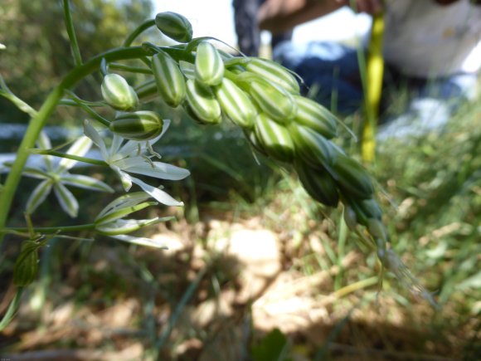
The white flower seen at (138, 163) is how far from the camera?
A: 0.121 metres B: 0.062 metres C: 0.032 metres
Answer: A
Camera-to-green flower bud seen at (168, 79) range?
A: 0.101 metres B: 0.053 metres C: 0.027 metres
Answer: A
Depth estimate for the white petal seen at (159, 170), please.
A: 0.170 metres B: 0.119 metres
Answer: B
How far back from the lens is the green stem seen at (52, 228)?
A: 0.233 metres B: 0.054 metres C: 0.485 metres D: 0.112 metres
Answer: D
Not the pixel distance, the real one: how far is the green stem seen at (52, 228) from the surface at (193, 95)?
A: 0.037 metres B: 0.053 metres
Answer: A
What's the length of the vector from the white flower seen at (138, 163) to the white petal seen at (159, 170)?
Answer: 0.005 metres
For this image, determine the depth of the surface at (193, 95).
A: 0.052 metres B: 0.073 metres C: 0.103 metres
Answer: C
